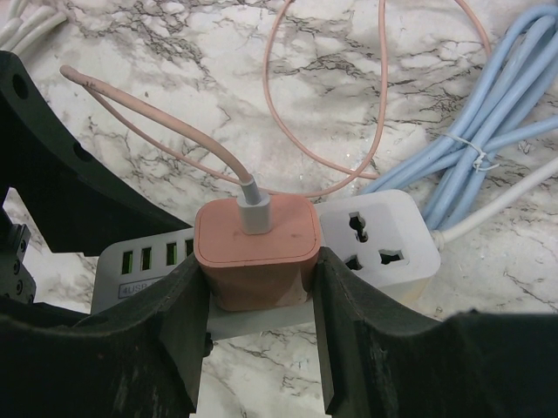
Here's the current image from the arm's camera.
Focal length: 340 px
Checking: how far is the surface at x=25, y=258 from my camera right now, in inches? 14.3
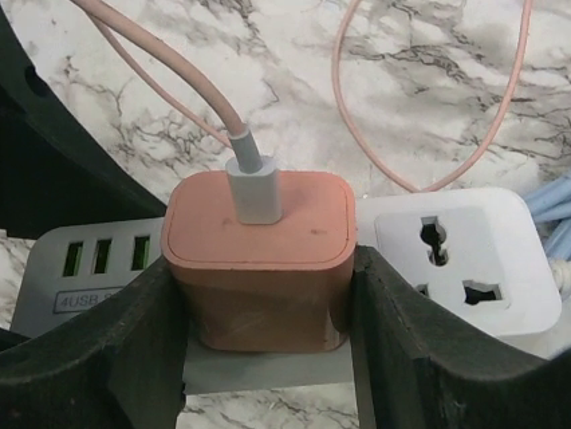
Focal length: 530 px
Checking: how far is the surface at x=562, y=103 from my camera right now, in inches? 10.5
